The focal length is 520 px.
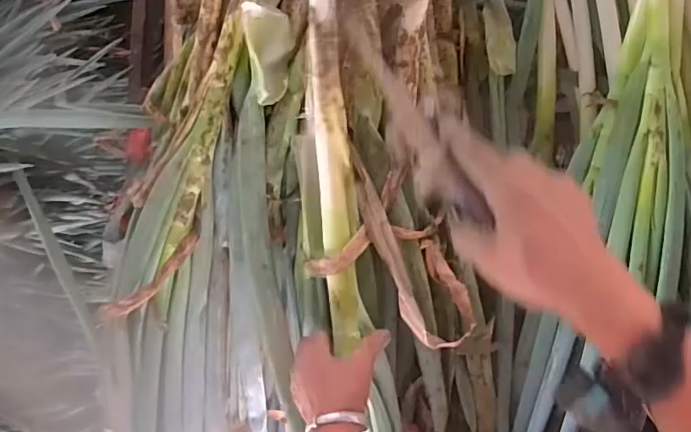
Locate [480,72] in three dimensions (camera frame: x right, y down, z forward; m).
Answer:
(0.160, -0.177, 0.599)

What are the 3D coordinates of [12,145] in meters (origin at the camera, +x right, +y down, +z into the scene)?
(-0.523, -0.139, 0.708)

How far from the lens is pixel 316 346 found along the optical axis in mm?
462

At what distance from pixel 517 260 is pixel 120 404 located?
1.418 feet

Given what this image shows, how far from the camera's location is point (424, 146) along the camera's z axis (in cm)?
36.6

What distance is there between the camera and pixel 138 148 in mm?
664

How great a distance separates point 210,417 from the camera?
1.783 feet

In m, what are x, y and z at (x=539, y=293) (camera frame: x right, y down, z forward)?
(0.118, 0.044, 0.300)

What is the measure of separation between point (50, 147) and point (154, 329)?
0.455m

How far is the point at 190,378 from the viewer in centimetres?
51.8

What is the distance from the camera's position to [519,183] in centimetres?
31.4

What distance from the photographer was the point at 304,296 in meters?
0.544

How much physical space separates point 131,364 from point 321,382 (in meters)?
0.206

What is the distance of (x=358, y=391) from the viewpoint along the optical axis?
1.425ft

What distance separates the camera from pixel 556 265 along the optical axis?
11.60 inches
